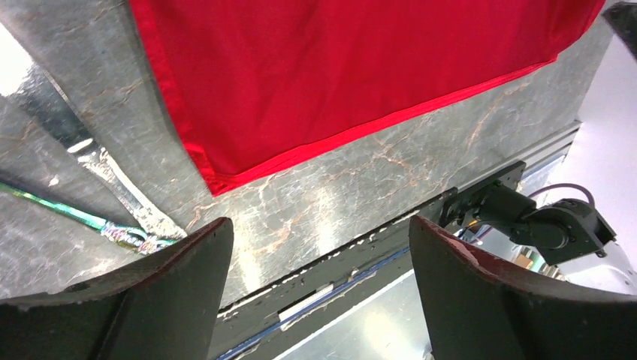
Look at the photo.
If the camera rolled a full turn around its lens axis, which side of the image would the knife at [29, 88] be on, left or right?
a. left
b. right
a
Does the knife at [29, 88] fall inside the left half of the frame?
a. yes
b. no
a
